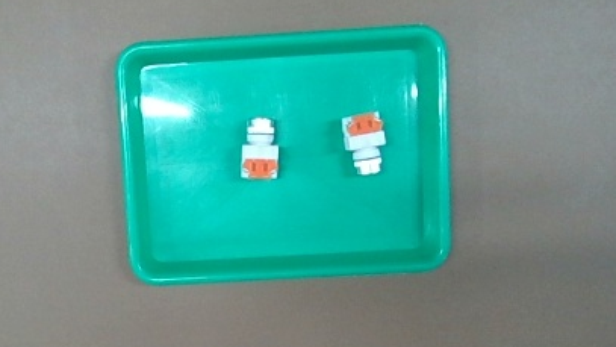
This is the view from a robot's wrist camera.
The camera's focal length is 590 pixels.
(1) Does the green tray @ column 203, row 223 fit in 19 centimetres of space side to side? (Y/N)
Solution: N.
